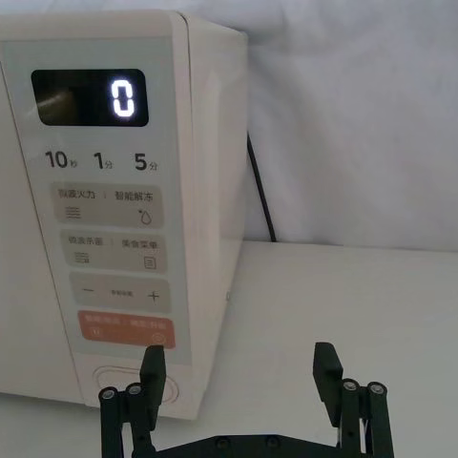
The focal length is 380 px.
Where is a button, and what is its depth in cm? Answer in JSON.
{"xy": [103, 326], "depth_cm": 21.8}
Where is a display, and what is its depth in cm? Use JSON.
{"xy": [73, 97], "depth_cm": 16.2}
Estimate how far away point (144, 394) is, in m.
0.145
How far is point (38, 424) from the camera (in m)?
0.261
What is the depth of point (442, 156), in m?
0.408
